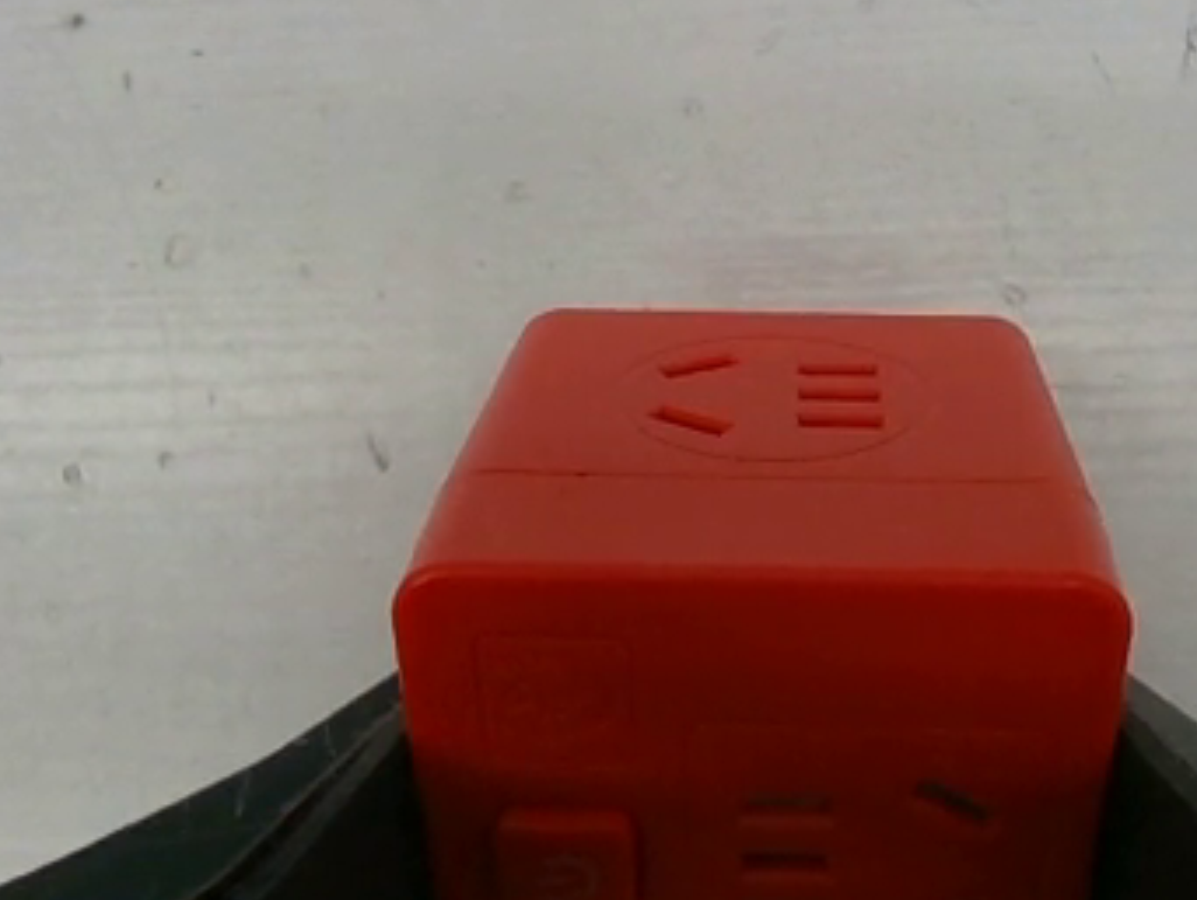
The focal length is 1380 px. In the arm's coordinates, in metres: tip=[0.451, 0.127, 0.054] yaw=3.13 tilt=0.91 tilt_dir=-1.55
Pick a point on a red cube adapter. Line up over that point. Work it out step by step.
Red cube adapter: at (761, 611)
Where the gripper would land: (764, 684)
Error right in the image ≈ 0.002 m
Error up in the image ≈ 0.009 m
Image right, in the arm's axes = (cos(yaw), sin(yaw)) = (cos(3.13), sin(3.13)) = (-1.000, 0.012)
Image up, in the arm's axes = (-sin(yaw), cos(yaw)) = (-0.012, -1.000)
Move = error right × image right + error up × image up = 0.002 × (-1.000, 0.012) + 0.009 × (-0.012, -1.000) = (-0.002, -0.009) m
Target = tip + move = (0.451, 0.127) + (-0.002, -0.009) = (0.449, 0.118) m
Length of the move = √((-0.002)² + (-0.009)²) = 0.009 m
Lined up already (within 0.02 m)? 0.009 < 0.02, so yes
